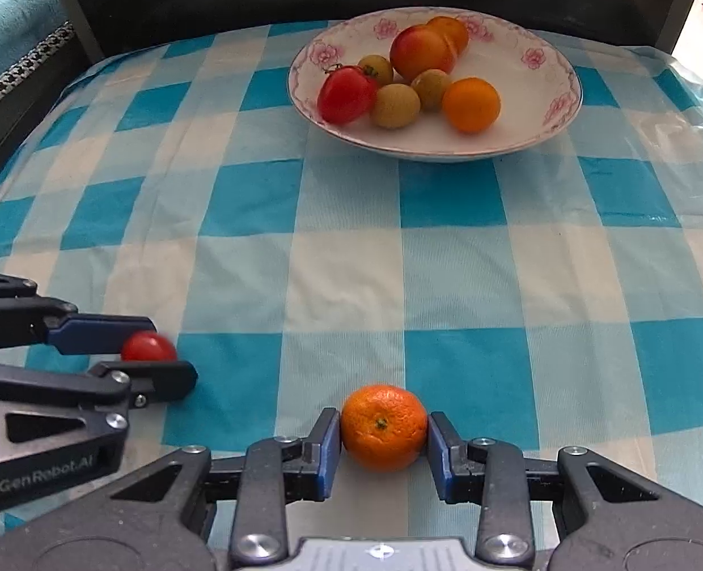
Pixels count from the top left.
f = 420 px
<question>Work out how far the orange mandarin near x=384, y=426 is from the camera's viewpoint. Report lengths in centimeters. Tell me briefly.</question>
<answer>In this image, the depth of the orange mandarin near x=384, y=426 is roughly 12.5 centimeters.</answer>
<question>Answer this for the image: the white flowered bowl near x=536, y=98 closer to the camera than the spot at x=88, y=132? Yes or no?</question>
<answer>Yes</answer>
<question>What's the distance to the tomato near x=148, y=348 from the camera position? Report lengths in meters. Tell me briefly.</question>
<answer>The camera is separated from the tomato near x=148, y=348 by 0.166 meters.</answer>
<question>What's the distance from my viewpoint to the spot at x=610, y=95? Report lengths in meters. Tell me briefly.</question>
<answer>From the viewpoint of this photo, the spot at x=610, y=95 is 0.249 meters away.</answer>
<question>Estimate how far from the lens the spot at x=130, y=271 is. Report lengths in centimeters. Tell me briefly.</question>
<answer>From the lens, the spot at x=130, y=271 is about 21.5 centimeters away.</answer>
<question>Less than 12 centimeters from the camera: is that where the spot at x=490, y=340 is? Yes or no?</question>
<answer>No</answer>
